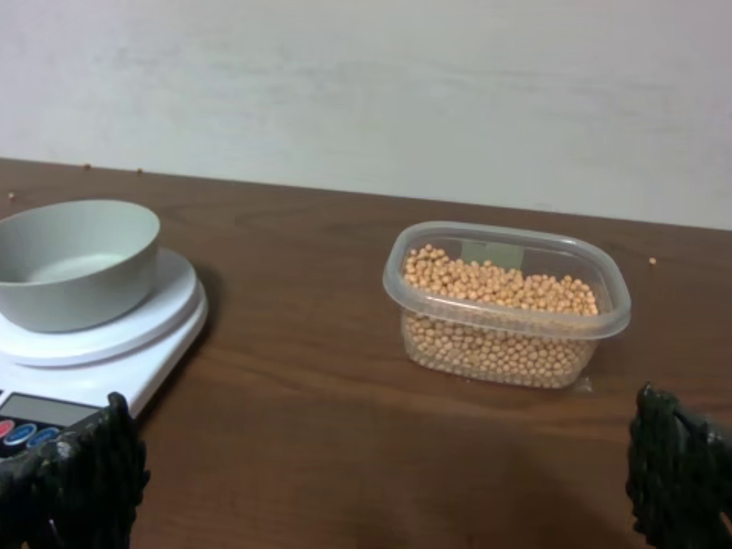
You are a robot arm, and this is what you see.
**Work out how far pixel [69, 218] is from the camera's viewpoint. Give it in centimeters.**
37.3

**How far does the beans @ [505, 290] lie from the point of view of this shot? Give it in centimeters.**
34.8

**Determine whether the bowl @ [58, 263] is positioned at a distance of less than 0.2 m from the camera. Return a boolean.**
False

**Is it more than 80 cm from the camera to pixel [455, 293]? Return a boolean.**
False

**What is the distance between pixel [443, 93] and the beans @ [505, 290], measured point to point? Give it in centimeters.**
29.8

